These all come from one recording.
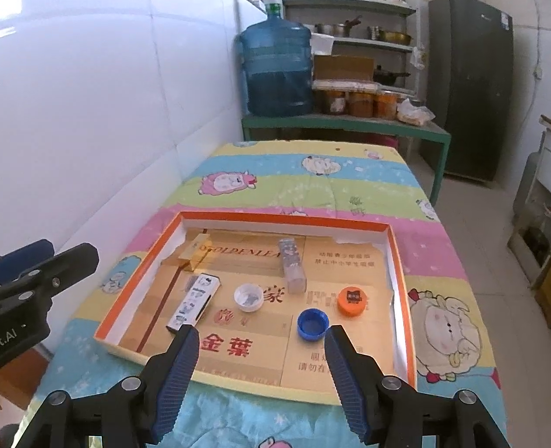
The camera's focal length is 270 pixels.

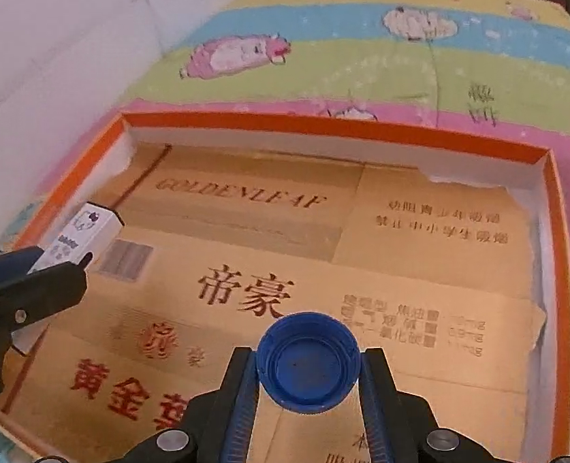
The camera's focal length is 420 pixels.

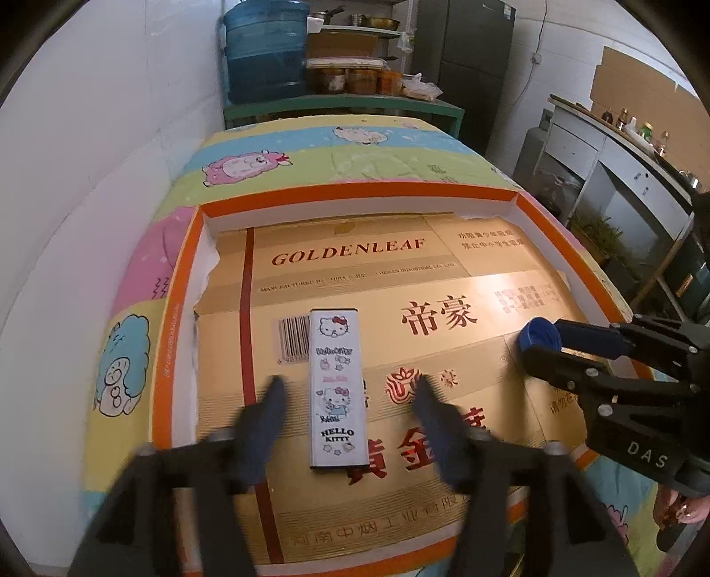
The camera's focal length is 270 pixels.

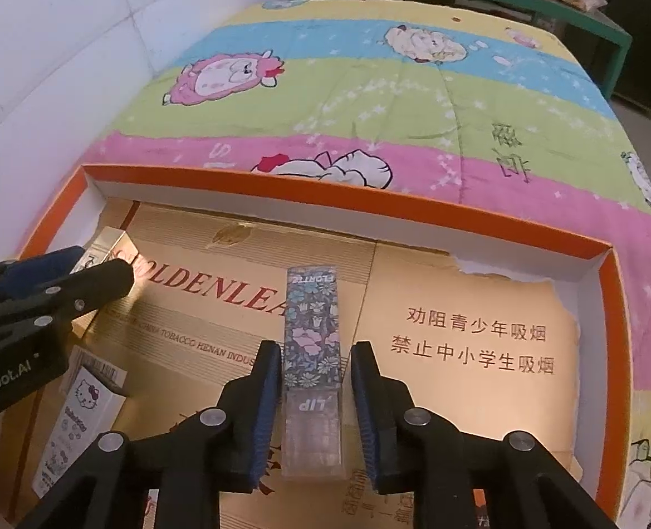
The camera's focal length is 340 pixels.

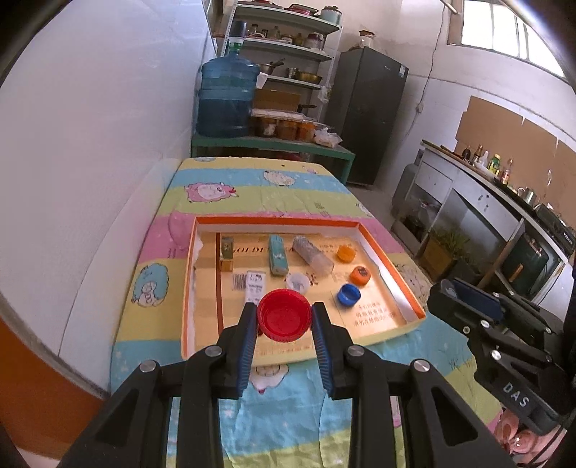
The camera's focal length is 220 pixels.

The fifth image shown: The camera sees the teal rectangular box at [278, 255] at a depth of 0.32 m.
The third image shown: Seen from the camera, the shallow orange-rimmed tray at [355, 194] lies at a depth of 0.20 m.
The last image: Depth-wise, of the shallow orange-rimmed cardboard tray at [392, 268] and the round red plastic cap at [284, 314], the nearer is the round red plastic cap.
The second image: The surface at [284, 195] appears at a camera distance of 0.25 m.
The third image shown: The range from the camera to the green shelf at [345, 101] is 0.66 m.
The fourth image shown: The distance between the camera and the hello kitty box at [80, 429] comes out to 0.11 m.
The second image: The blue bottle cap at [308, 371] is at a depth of 0.12 m.
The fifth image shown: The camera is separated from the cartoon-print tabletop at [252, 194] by 0.48 m.
